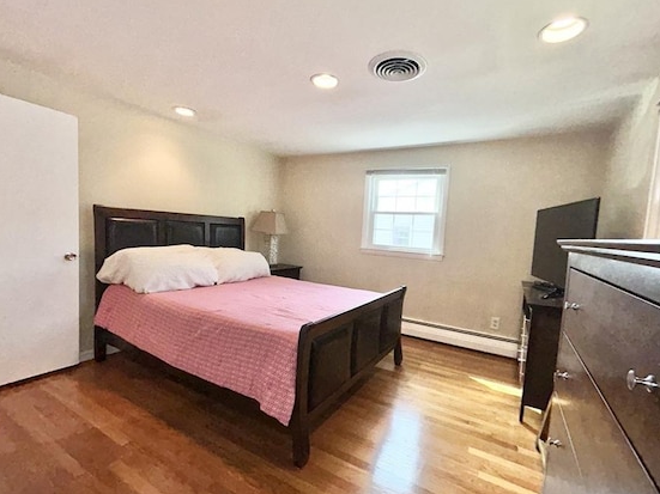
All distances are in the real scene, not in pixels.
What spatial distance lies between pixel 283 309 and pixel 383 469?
1.13 meters

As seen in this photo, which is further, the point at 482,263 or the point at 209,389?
the point at 482,263

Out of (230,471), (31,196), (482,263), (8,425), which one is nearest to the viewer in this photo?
(230,471)

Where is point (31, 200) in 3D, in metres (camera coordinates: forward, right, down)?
(2.38, -2.10, -0.32)

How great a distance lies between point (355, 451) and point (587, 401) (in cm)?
137

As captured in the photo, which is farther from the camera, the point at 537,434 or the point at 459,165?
the point at 459,165

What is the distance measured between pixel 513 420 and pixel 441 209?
2.18 metres

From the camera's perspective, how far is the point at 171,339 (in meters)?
2.14

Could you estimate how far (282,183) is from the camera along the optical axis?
477cm

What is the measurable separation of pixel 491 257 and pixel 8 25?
3.98 metres

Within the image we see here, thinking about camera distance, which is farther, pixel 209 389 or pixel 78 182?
pixel 78 182

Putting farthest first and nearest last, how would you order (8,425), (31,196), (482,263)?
(482,263)
(31,196)
(8,425)

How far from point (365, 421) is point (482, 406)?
0.89 meters

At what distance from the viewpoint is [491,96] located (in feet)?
7.56

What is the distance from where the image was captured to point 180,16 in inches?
64.9

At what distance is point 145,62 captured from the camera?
7.08 ft

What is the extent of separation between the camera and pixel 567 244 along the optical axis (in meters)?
1.06

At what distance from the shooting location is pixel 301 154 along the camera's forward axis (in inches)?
178

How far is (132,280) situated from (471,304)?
3221 millimetres

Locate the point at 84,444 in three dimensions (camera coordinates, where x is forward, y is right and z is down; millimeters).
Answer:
(1788, -1342, 1088)

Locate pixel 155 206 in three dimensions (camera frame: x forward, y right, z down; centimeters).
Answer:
(328, -172, -40)

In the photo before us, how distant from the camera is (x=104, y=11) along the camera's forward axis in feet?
5.44

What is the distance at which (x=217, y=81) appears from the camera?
2.35m
